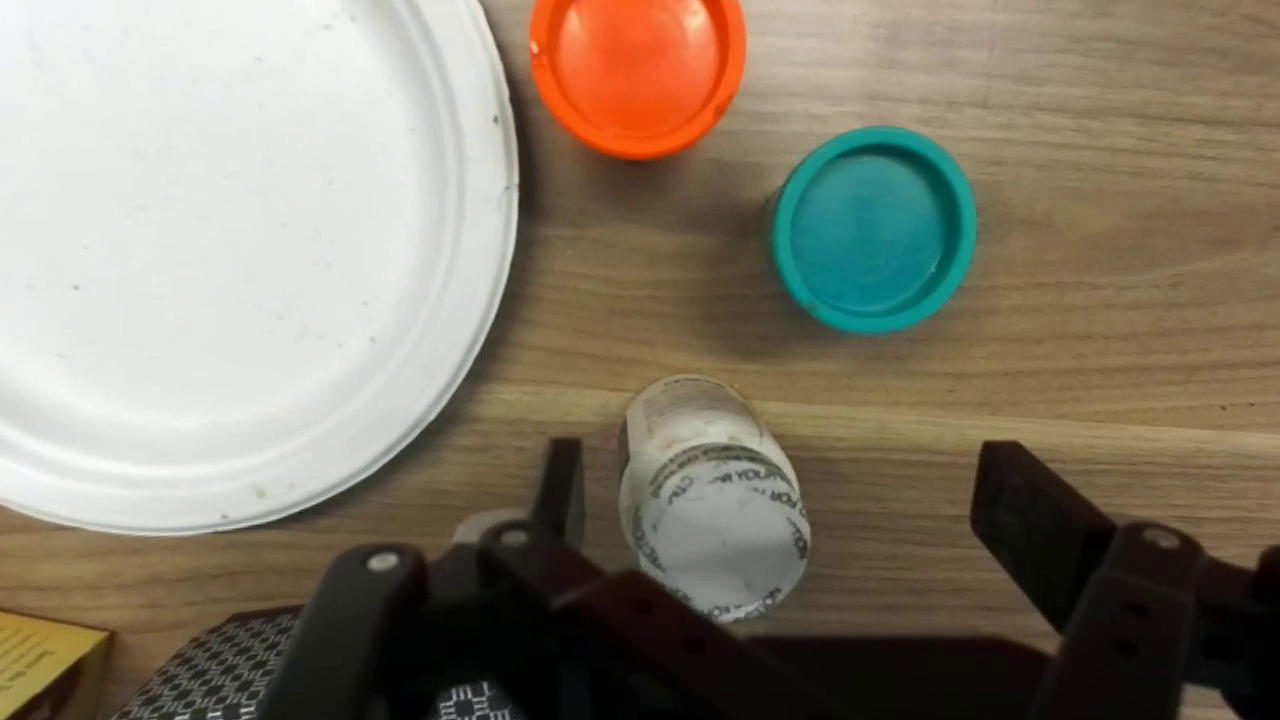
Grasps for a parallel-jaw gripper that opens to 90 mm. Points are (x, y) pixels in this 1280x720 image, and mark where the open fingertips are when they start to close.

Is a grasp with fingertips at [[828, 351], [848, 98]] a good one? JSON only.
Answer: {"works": true}

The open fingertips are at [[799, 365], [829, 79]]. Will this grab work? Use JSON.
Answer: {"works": true}

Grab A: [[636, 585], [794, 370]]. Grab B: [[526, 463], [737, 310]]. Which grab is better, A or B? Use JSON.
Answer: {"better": "A", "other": "slips"}

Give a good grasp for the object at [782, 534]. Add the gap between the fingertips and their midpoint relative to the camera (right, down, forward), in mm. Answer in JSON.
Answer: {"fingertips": [[591, 523], [822, 436]], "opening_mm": 65, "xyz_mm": [16, 31, 193]}

